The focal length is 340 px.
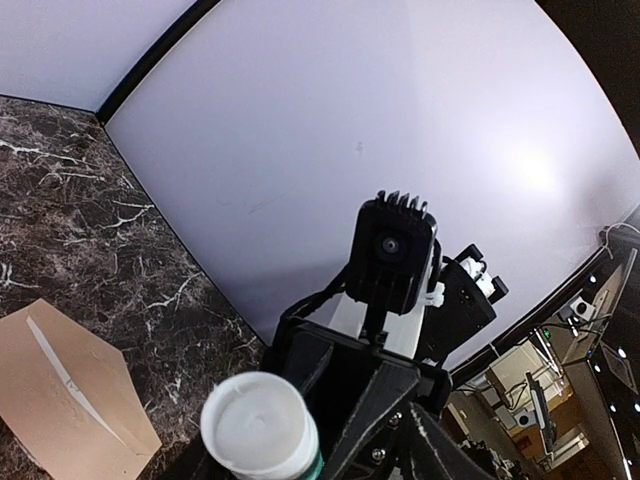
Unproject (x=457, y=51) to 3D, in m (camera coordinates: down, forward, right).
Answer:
(-0.387, 0.584, 0.297)

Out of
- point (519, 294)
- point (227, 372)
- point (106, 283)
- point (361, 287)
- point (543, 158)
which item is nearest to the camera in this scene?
point (361, 287)

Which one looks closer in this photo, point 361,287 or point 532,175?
point 361,287

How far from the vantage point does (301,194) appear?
68.5 cm

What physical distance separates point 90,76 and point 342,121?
0.57 meters

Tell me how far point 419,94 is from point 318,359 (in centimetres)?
61.5

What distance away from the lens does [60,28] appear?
42.7 cm

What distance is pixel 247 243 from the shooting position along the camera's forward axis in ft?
2.36

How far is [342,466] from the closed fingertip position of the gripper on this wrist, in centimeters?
2.5

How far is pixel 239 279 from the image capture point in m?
0.73

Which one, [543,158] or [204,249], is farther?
[204,249]

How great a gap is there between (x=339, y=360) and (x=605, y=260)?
0.76 metres

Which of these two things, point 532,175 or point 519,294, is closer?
point 532,175

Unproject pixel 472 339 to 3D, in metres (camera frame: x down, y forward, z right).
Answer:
(0.211, 0.663, 0.346)

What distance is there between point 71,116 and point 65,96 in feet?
0.21

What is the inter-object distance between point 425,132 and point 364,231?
552 millimetres

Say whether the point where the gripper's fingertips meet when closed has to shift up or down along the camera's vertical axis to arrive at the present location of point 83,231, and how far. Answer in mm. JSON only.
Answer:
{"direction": "up", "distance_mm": 69}

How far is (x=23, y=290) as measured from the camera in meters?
0.30

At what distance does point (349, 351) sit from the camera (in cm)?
15.8

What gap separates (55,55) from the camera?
0.47 m

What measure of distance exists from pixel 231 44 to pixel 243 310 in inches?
23.52

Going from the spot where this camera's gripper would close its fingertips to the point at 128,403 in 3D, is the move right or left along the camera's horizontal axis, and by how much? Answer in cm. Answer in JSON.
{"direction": "left", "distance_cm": 20.4}

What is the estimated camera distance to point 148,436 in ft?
1.02

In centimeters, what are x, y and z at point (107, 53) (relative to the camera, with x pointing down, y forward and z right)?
(-41.0, 58.1, -44.7)

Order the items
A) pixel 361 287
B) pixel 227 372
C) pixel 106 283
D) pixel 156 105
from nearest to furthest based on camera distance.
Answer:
pixel 361 287, pixel 106 283, pixel 227 372, pixel 156 105

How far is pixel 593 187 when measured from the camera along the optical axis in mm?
565

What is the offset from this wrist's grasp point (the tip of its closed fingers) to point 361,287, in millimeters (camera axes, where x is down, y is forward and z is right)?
(-32, 68, 21)
